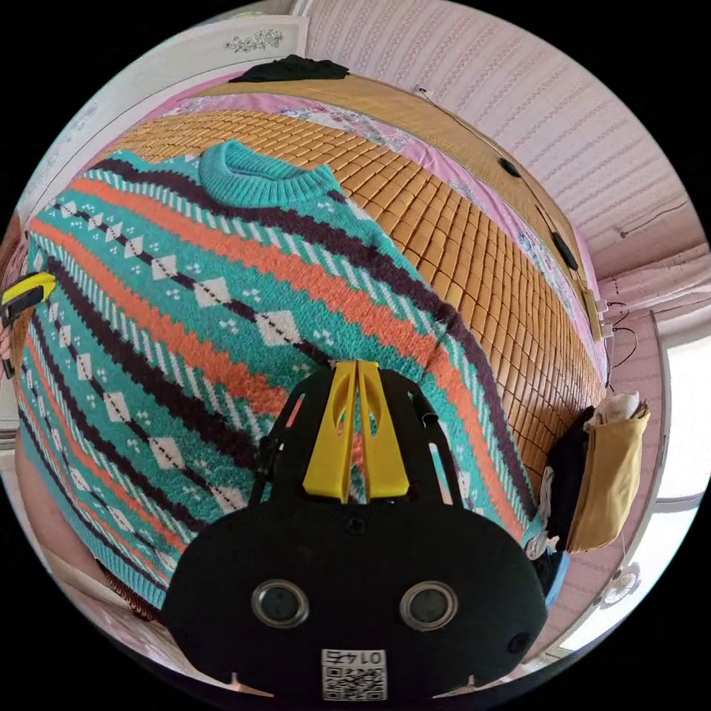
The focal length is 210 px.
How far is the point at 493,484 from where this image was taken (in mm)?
192

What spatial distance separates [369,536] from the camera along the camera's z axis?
42 mm

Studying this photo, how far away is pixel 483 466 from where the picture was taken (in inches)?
7.43

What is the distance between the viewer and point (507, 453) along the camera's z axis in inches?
7.99

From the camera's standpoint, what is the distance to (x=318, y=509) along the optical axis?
48 mm

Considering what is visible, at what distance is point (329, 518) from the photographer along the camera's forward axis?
4.6 centimetres

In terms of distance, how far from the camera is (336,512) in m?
0.047

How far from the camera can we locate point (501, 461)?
0.651ft

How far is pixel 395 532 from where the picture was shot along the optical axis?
42 millimetres
